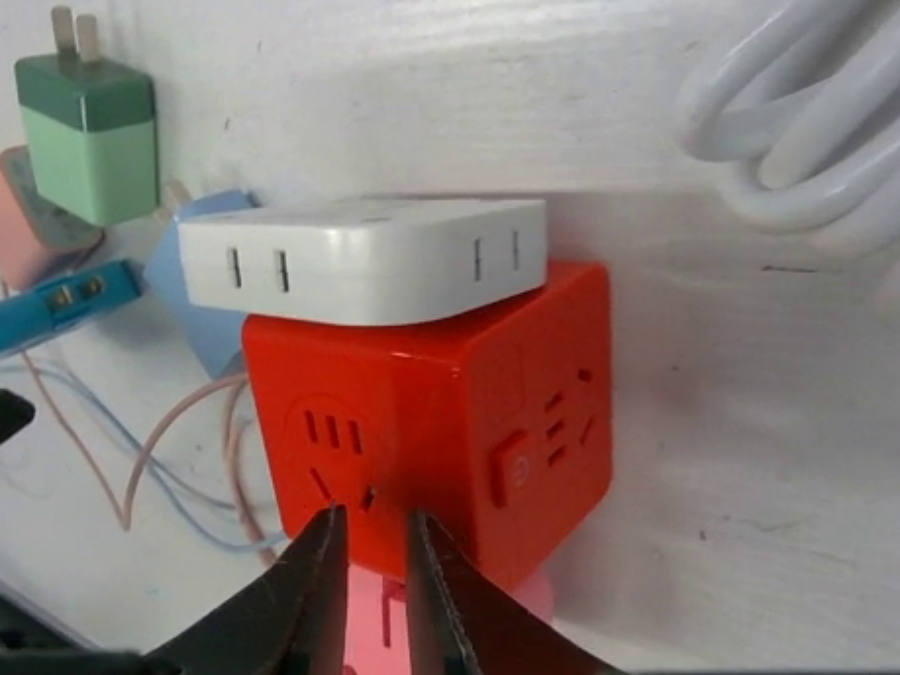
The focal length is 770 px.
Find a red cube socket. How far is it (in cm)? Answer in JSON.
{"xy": [469, 418], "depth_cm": 13.5}
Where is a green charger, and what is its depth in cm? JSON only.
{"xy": [89, 114], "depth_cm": 22.8}
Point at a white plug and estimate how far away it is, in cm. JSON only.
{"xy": [355, 261], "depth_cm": 12.3}
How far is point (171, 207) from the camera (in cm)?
25.9
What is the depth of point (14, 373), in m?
0.402
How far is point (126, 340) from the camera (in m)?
0.317
